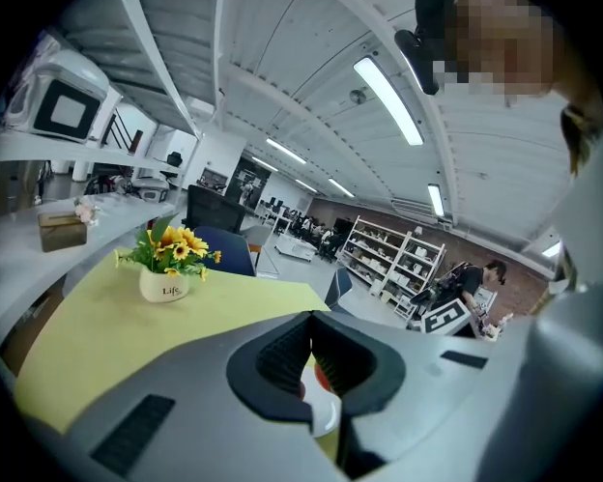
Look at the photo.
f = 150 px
(1) Can you tell me which is farther away, pixel <318, 152> or pixel <226, 186>?
Solution: pixel <226, 186>
(2) Which would the camera see as farther away: pixel <355, 112> or pixel <260, 187>?
Solution: pixel <260, 187>
(3) Looking at this photo, is pixel <309, 205> or pixel <384, 273> farther from where the picture was taken?
Solution: pixel <309, 205>
